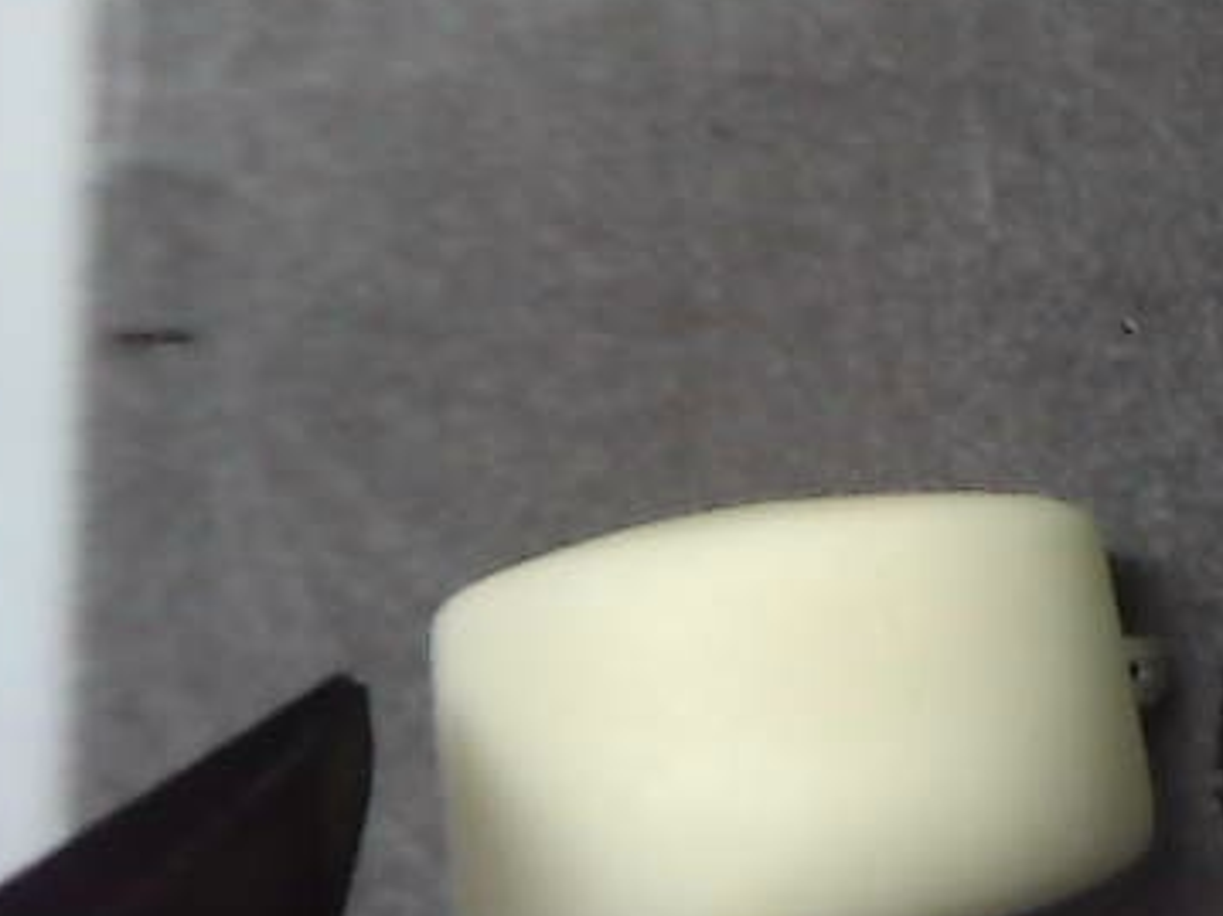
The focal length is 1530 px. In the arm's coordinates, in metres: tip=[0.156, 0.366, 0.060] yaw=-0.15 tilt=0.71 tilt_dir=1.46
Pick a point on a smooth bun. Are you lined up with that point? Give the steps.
Smooth bun: pixel (792, 730)
Going straight down, the gripper lands at: (806, 724)
Gap right in the picture ≈ -0.001 m
Gap up in the picture ≈ -0.001 m
Picture right, in the arm's axes = (cos(yaw), sin(yaw)) = (cos(-0.15), sin(-0.15)) = (0.989, -0.149)
Picture up, in the arm's axes = (-sin(yaw), cos(yaw)) = (0.149, 0.989)
Move = gap right * picture right + gap up * picture up = -0.001 * (0.989, -0.149) + (-0.001) * (0.149, 0.989) = (-0.001, -0.001) m
Goal = tip + move = (0.156, 0.366) + (-0.001, -0.001) = (0.155, 0.365) m
Distance to move = sqrt((-0.001)^2 + (-0.001)^2) = 0.001 m
Lined up (within 0.02 m)? 0.001 < 0.02, so yes
